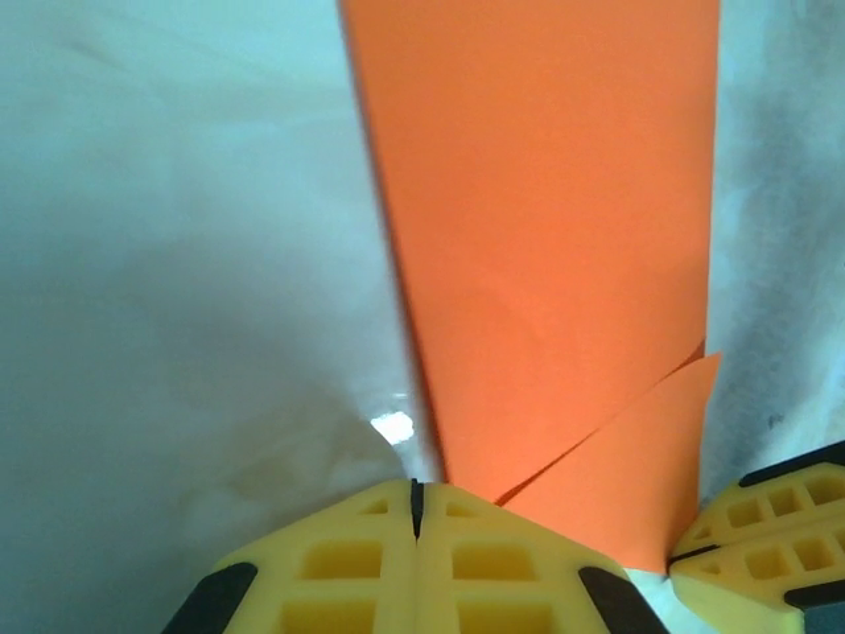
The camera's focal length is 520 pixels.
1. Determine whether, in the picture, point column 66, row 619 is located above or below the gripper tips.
below
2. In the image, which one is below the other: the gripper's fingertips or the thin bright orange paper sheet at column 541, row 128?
the gripper's fingertips
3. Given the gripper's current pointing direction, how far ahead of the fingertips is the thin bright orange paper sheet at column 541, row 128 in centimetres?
3.6
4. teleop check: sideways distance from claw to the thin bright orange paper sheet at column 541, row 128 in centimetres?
2.3 to the right
